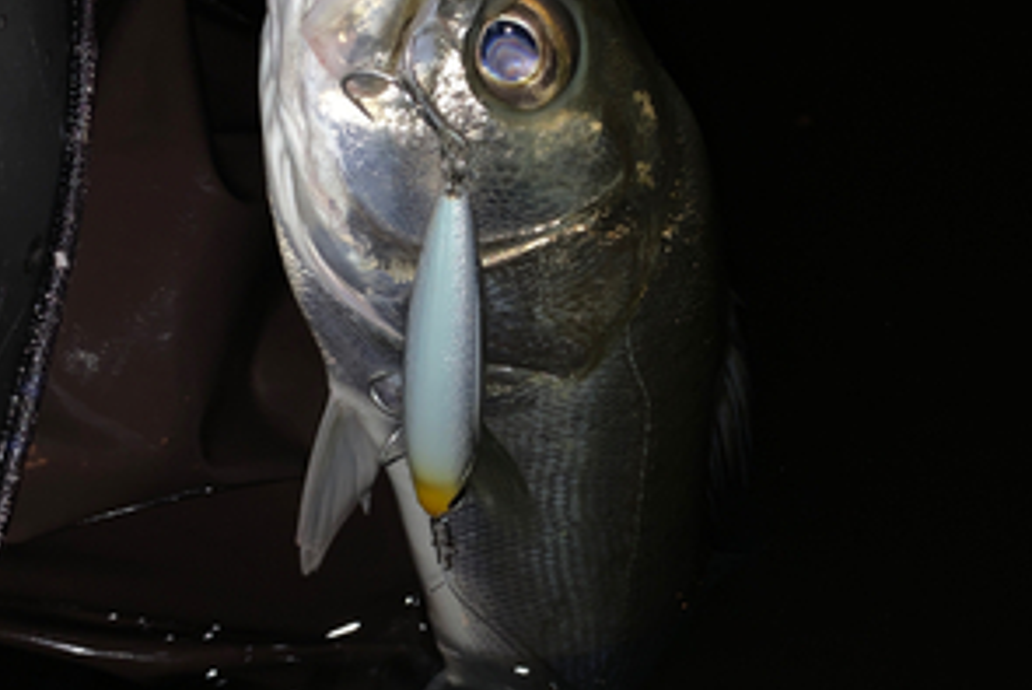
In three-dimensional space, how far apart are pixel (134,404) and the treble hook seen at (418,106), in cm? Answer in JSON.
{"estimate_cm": 17.3}
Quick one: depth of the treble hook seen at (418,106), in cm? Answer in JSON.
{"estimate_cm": 33.6}
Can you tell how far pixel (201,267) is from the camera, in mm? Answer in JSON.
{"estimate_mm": 439}
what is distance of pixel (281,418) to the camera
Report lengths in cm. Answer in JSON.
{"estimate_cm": 48.2}
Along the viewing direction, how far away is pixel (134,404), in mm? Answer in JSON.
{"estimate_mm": 442}
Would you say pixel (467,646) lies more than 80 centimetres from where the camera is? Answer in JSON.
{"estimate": false}
